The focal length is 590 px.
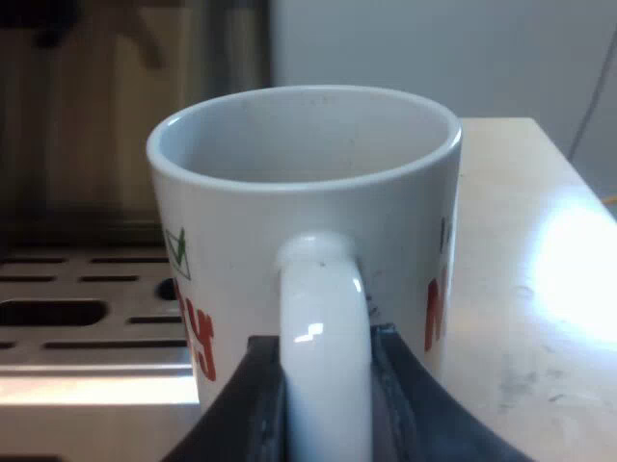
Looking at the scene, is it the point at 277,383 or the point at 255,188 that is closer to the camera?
the point at 277,383

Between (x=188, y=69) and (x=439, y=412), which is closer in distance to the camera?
(x=439, y=412)

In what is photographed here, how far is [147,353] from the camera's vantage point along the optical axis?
26.7 cm

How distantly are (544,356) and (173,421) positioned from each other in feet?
0.72

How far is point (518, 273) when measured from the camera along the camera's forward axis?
41.9 centimetres

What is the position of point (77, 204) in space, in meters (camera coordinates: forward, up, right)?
(0.338, 0.021, -0.136)

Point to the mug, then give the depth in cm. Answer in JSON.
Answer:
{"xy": [308, 192], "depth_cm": 12.7}

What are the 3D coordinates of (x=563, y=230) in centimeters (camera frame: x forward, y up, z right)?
(46.9, 0.9, 19.5)

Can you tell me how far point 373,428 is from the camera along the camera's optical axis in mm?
97

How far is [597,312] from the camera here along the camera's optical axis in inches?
15.12

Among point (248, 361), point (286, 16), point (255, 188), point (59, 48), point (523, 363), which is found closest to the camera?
point (248, 361)

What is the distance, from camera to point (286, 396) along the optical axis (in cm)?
9.8

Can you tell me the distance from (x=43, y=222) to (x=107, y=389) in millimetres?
137

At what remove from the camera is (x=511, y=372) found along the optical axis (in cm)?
33.8

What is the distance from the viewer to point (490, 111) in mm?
1111

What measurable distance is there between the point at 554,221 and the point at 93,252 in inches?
13.84

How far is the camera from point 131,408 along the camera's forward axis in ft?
0.81
